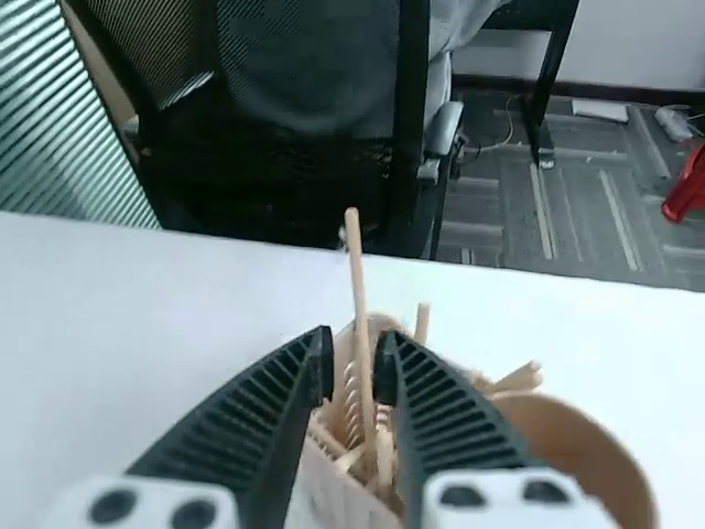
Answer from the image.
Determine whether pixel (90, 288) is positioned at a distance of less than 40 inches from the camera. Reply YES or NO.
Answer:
YES
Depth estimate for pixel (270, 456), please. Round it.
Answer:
Approx. 3 inches
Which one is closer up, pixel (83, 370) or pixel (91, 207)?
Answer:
Pixel (83, 370)
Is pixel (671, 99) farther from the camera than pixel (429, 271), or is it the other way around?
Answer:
Pixel (671, 99)
